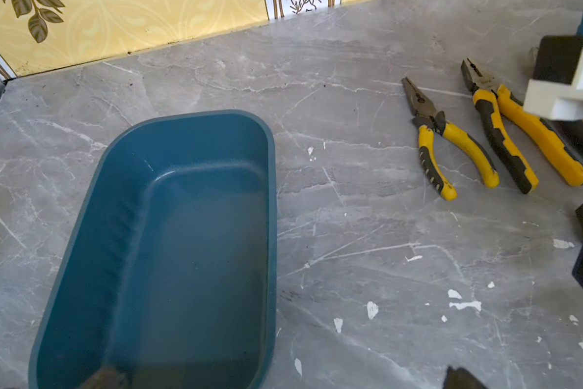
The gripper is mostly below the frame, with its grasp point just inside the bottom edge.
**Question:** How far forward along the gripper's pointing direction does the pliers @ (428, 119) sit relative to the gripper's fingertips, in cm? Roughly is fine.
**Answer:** Approx. 28 centimeters

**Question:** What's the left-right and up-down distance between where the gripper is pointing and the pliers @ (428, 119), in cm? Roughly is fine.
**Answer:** Right: 16 centimeters, up: 0 centimeters

